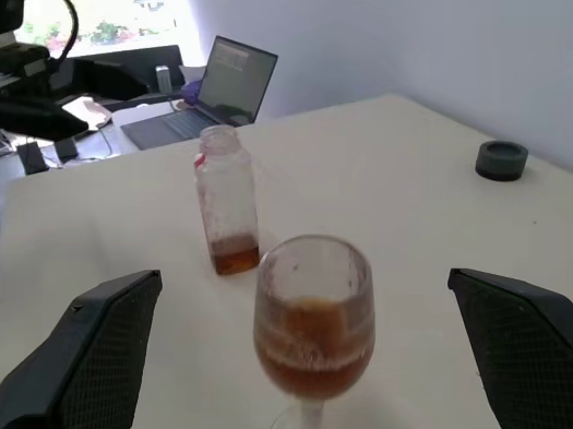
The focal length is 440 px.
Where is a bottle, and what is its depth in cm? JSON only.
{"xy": [223, 161], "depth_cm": 39.4}
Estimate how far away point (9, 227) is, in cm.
58.5
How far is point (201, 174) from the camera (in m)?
0.40
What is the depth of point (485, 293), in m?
0.09
